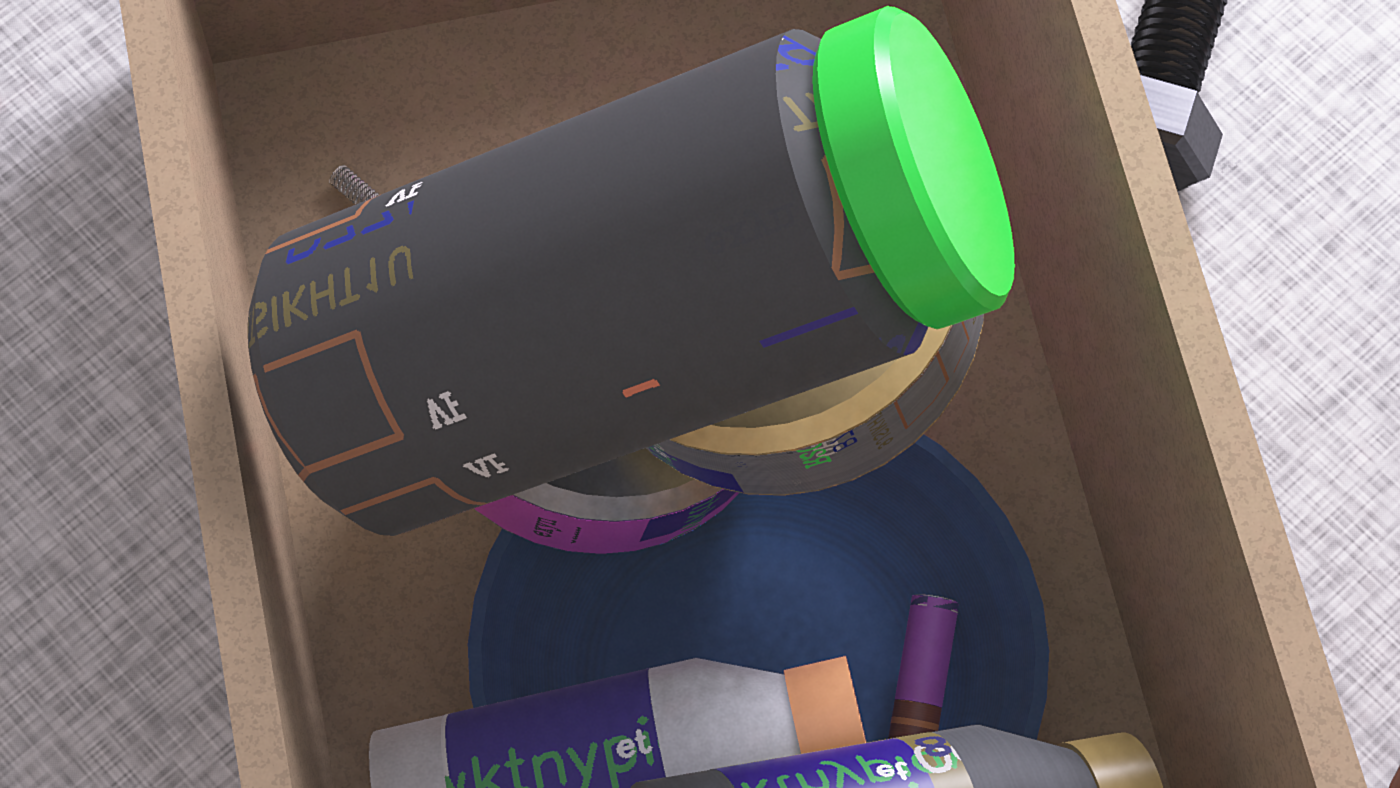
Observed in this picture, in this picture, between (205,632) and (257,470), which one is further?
(205,632)

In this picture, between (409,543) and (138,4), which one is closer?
(138,4)

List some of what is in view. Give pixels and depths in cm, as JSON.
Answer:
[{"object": "jar", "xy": [631, 274], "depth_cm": 52.0}]

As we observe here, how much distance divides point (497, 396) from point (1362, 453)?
0.248 metres

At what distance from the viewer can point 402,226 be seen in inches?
21.41

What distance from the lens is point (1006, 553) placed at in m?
0.653

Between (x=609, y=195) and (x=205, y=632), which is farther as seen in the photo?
(x=205, y=632)

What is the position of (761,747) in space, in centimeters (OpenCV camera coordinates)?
(1.2, 7.1, 58.7)

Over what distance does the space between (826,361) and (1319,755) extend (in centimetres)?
11.6

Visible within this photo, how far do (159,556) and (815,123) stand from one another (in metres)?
0.237

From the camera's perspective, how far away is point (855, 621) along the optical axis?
26.22 inches

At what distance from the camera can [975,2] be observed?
697 mm

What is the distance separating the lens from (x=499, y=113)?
2.380ft

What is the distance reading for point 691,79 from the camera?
20.93 inches

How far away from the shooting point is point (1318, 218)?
0.716 metres

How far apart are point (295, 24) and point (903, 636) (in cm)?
21.5

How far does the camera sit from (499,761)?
0.588m

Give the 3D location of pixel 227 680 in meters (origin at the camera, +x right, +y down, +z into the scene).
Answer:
(-0.087, 0.053, 0.542)
